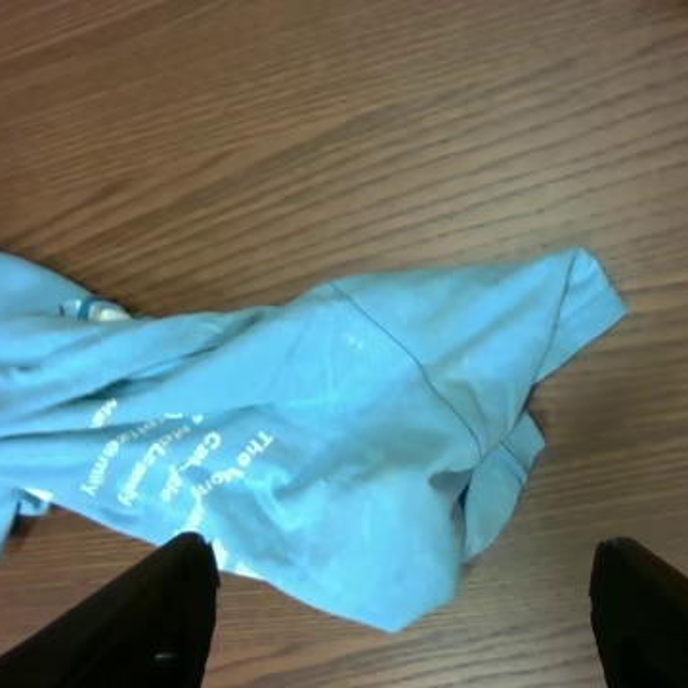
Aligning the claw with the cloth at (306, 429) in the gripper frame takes 5.0 centimetres left and 10.3 centimetres down.
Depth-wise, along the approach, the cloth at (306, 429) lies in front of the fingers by 20.0 centimetres.
